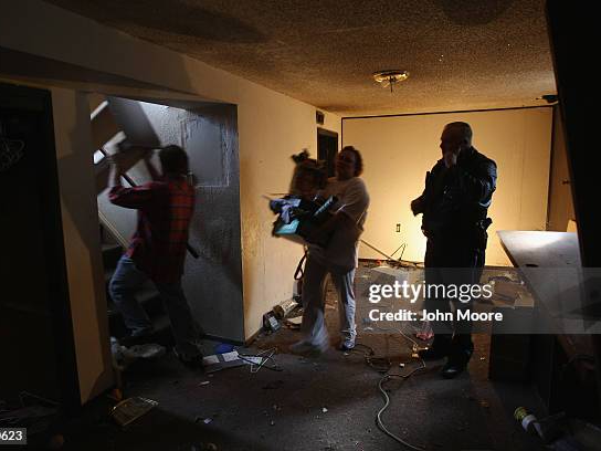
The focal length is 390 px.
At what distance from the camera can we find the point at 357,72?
110 inches

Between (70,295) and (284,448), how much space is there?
1.38 meters

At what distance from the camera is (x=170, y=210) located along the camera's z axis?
250 cm

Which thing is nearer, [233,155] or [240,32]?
[240,32]

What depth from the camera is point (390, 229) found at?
546 cm

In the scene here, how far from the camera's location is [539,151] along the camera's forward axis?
4.68 m

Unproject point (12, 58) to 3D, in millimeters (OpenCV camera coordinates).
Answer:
(-1102, -640, 1465)

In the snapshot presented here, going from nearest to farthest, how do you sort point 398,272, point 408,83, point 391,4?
1. point 391,4
2. point 408,83
3. point 398,272

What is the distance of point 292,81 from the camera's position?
3031 millimetres

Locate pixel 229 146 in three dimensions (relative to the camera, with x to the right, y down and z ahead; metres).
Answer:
(-0.53, -0.59, 2.87)

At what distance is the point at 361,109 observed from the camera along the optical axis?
4946 millimetres

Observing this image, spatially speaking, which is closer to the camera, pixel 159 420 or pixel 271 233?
pixel 159 420

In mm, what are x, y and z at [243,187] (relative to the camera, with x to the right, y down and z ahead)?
(-439, -293, 2974)

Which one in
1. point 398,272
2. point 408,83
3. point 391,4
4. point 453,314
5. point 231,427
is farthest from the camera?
point 398,272

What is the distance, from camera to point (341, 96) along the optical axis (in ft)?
12.6

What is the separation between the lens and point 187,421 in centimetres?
213

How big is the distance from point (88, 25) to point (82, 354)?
5.54 feet

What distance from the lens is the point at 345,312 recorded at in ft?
9.45

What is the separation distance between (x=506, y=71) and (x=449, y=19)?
4.58 ft

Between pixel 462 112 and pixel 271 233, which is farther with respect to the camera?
pixel 462 112

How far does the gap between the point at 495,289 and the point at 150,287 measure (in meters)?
3.37

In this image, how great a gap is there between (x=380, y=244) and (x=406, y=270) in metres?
0.69

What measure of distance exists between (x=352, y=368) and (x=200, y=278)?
139 centimetres
